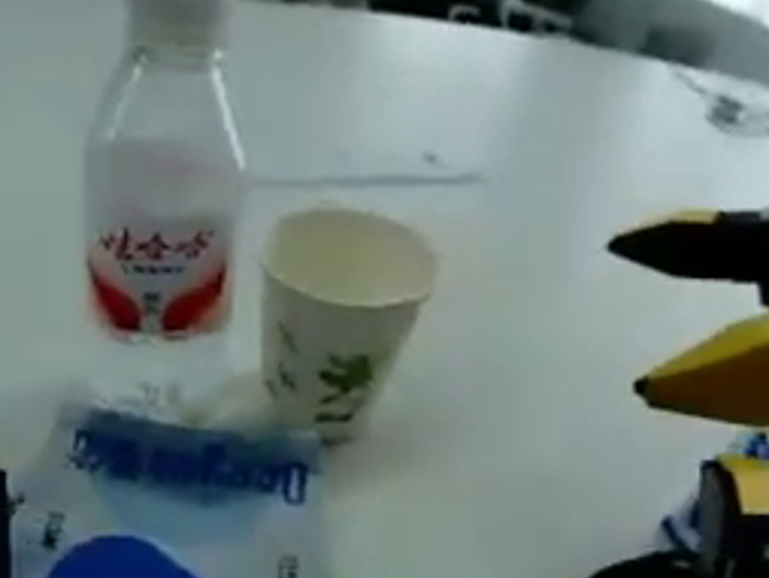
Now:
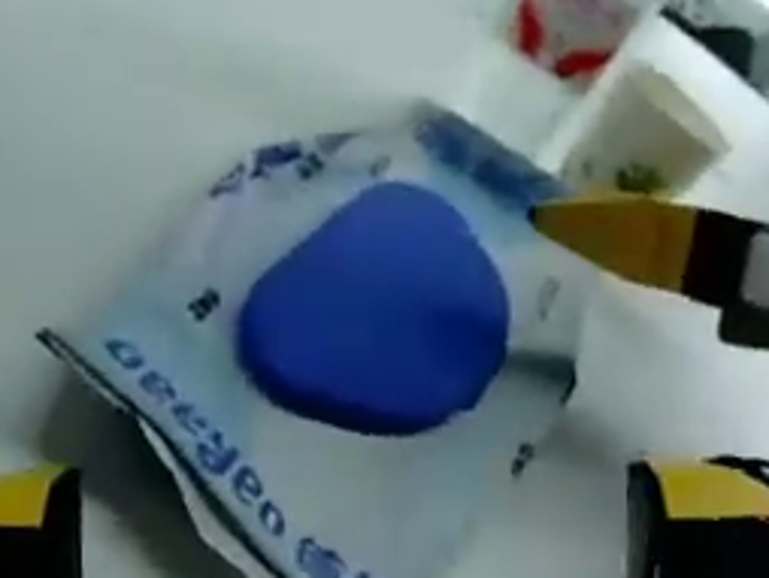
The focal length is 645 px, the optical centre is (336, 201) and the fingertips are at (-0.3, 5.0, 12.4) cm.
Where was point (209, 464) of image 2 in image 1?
out of view
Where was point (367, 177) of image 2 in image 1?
[47, 552]
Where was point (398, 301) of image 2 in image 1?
out of view
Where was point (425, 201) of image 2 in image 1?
[116, 548]
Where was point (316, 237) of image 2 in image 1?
out of view
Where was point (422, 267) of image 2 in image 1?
out of view
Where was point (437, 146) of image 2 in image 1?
[102, 462]
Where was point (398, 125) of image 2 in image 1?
[49, 456]
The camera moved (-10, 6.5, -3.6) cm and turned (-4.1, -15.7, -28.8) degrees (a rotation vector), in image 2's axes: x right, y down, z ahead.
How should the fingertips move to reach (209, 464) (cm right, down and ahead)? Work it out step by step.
Same point in image 1: out of view, so can't triangulate
Estimated depth: about 12.2 cm
Right of the camera: about -2.6 cm
Down from the camera: about 5.4 cm
Offset = (right, down, depth) - fingertips = (-2.6, 5.4, 12.2) - (-0.3, 5.0, 12.4) = (-2.3, 0.4, -0.2) cm
Would closing now pinch that exact spot? maybe
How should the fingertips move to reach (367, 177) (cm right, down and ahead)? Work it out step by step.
Same point in image 1: (47, 552)
Lens distortion: too large to triangulate
Estimated depth: about 24.0 cm
Right of the camera = (x - centre x) * depth / focal length = (367 - 336) * 24.0 / 645 = 1.2 cm
Down from the camera = (y - centre y) * depth / focal length = (177 - 201) * 24.0 / 645 = -0.9 cm
Offset = (right, down, depth) - fingertips = (1.2, -0.9, 24.0) - (-0.3, 5.0, 12.4) = (1.5, -5.9, 11.6) cm
Would closing now pinch that exact spot? no
